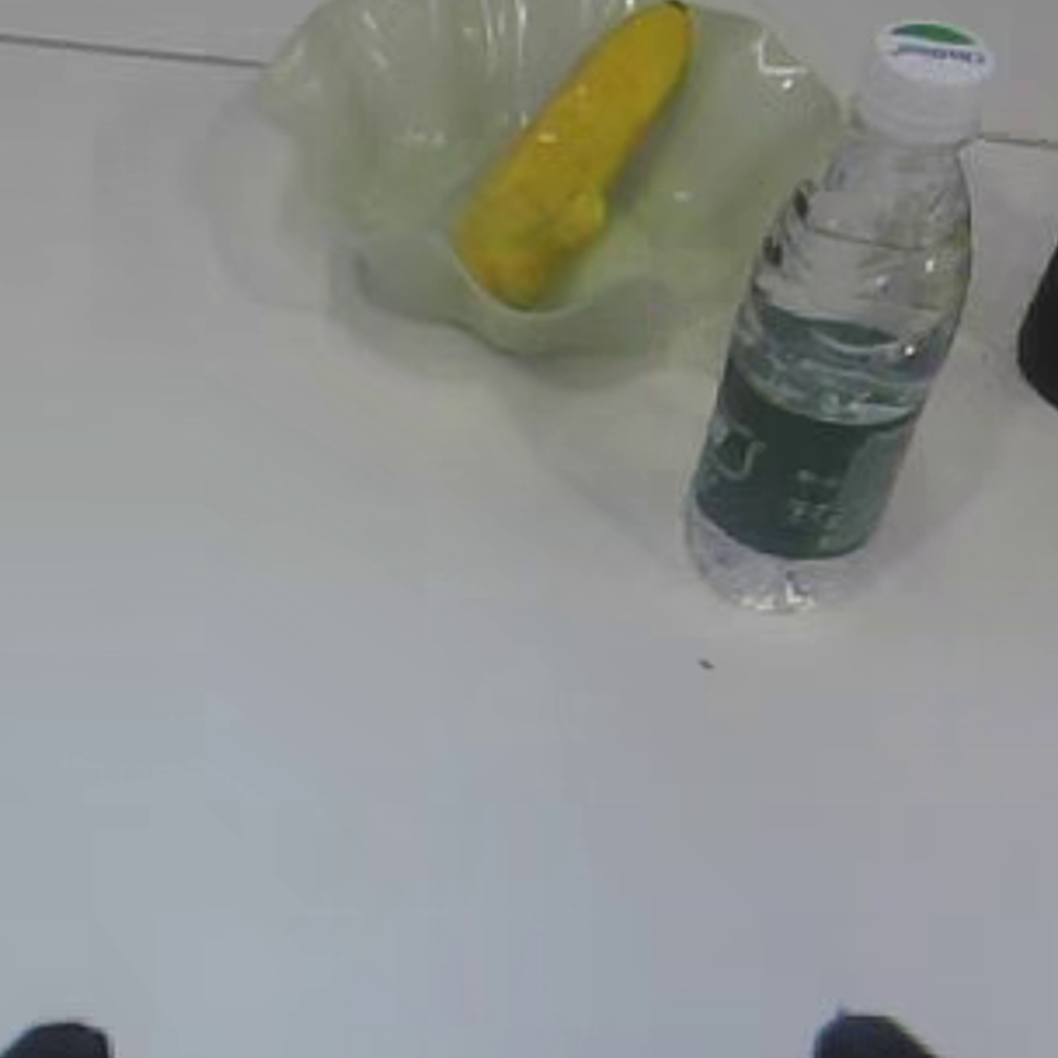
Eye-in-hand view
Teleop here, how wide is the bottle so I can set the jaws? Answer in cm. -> approx. 5.5 cm
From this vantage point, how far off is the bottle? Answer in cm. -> approx. 45.9 cm
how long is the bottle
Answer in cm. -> approx. 17.8 cm
